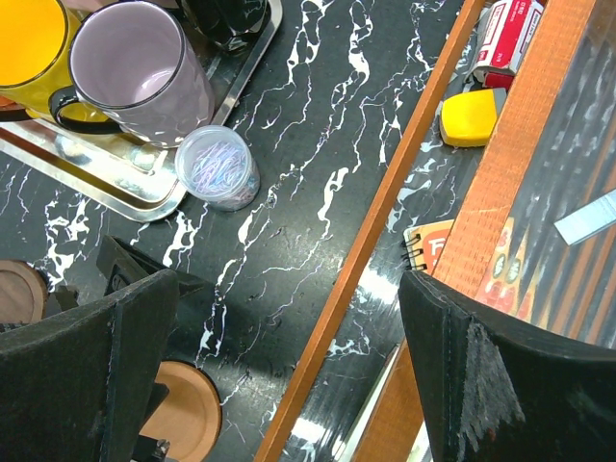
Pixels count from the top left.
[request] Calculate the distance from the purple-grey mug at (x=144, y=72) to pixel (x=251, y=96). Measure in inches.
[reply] Approximately 3.9 inches.
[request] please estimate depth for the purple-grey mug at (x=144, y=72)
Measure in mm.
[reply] The depth is 345 millimeters.
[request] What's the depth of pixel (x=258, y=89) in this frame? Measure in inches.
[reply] Estimated at 14.1 inches.
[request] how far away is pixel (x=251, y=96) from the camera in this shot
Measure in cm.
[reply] I'd say 35.9 centimeters.
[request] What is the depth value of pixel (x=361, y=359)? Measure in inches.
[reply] About 12.3 inches.
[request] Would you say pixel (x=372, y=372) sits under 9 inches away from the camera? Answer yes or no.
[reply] no
